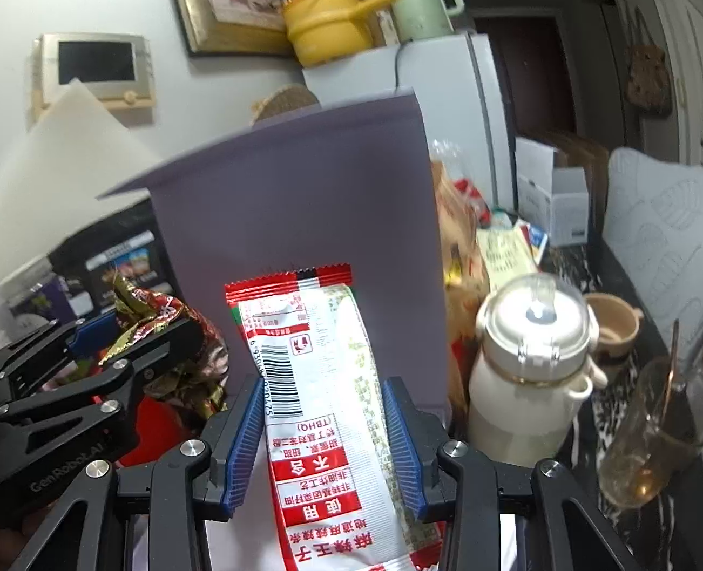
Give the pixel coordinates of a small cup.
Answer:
(613, 327)

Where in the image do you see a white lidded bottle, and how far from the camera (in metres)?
(532, 371), 0.180 metres

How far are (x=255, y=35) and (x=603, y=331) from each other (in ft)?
2.982

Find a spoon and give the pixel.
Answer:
[671, 371]

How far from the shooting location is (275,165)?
7.89 inches

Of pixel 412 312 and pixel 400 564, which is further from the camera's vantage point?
pixel 412 312

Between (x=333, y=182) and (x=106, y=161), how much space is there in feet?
1.336

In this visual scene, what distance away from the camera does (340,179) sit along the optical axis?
19.6 cm

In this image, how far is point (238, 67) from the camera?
65.8 cm

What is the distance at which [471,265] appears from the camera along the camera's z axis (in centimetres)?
22.1

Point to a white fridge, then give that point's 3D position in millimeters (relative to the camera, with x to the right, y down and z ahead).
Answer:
[440, 74], at (228, -520, 681)

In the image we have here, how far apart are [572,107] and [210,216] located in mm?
3782

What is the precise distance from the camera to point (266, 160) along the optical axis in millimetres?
199

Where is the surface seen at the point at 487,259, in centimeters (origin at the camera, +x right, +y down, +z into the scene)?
(20.4, -3.9, 46.8)

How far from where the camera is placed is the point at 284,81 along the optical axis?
32.92 inches

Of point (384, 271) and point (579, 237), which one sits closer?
point (384, 271)

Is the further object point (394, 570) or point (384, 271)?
point (384, 271)

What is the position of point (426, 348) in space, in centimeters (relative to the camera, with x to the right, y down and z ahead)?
(5.5, 4.6, 23.7)

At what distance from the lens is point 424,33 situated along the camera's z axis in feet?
2.103

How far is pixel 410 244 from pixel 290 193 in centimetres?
8.4

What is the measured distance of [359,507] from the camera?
0.296 feet
